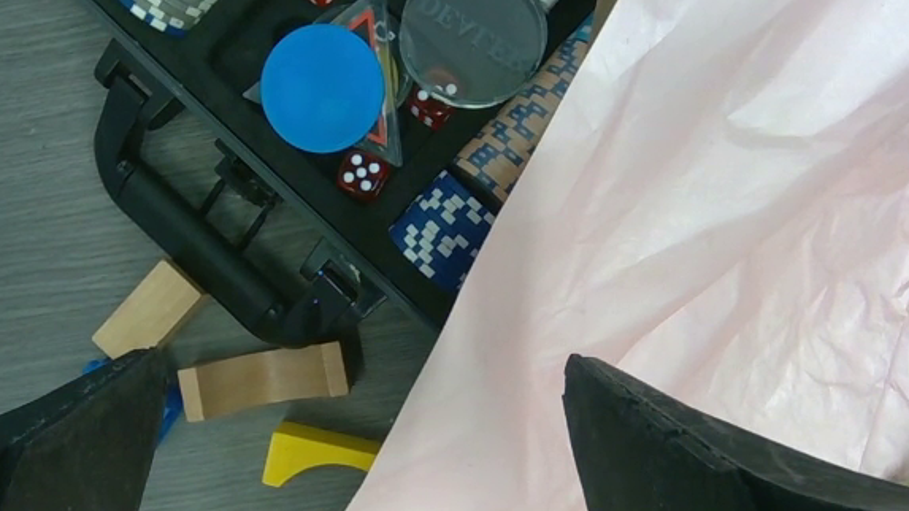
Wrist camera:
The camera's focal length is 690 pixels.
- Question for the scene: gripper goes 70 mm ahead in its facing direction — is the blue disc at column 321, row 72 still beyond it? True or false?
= true
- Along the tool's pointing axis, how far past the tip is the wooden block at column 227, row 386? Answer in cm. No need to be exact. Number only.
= 9
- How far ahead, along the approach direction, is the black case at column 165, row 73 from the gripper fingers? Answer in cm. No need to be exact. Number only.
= 16
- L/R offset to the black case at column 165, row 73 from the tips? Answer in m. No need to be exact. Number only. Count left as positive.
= +0.08
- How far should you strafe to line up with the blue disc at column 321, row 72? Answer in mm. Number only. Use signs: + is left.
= +17
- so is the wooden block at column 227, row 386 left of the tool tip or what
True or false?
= true
